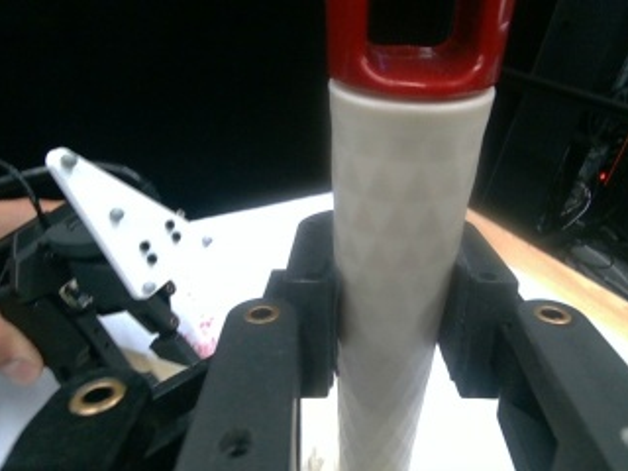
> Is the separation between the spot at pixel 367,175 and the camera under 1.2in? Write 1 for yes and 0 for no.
0
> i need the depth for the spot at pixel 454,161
65mm.
